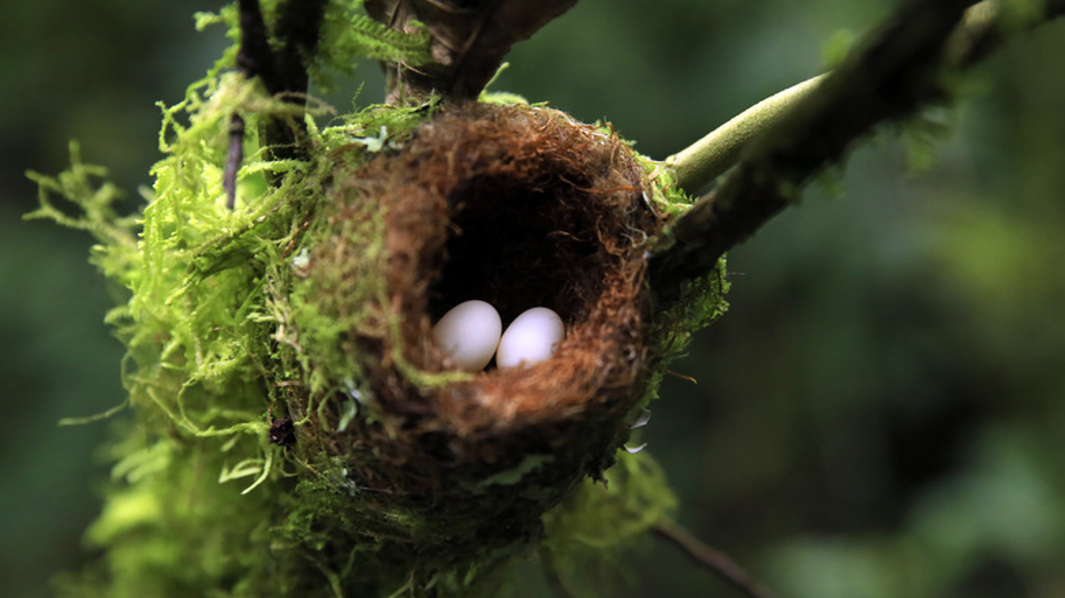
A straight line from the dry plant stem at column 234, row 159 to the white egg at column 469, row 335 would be 6.3 cm long.
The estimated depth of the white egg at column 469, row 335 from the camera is 21.4 cm.
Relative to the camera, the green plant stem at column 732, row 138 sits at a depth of 19.9 cm.
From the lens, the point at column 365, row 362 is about 17.6 cm away.
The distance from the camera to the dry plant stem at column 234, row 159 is 16.7 cm.
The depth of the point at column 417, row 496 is 18.5 cm.
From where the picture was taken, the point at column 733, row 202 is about 16.7 cm away.
